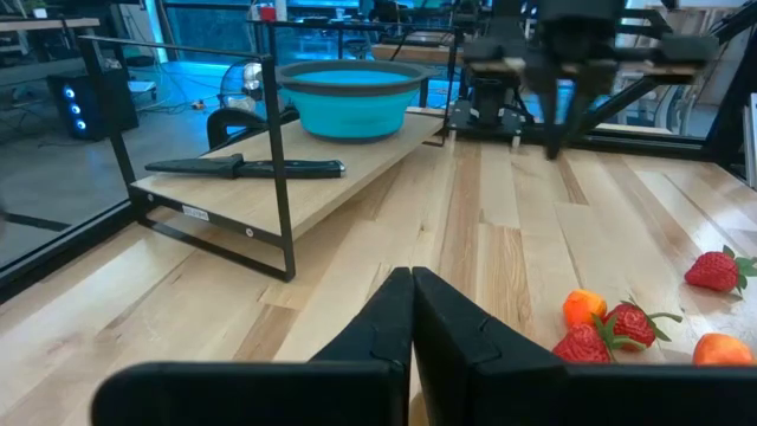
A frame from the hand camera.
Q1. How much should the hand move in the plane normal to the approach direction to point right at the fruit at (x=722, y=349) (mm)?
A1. Right: 208 mm, down: 107 mm.

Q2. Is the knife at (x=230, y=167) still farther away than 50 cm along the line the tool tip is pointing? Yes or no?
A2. No.

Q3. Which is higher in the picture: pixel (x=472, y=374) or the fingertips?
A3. The fingertips.

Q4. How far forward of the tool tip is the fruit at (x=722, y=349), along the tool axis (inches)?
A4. Approx. 4.1 in.

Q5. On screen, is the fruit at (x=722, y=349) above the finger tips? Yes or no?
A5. No.

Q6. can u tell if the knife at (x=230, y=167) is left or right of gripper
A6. Left.

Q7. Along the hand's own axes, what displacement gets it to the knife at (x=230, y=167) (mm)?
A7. Left: 167 mm, down: 31 mm, forward: 290 mm.

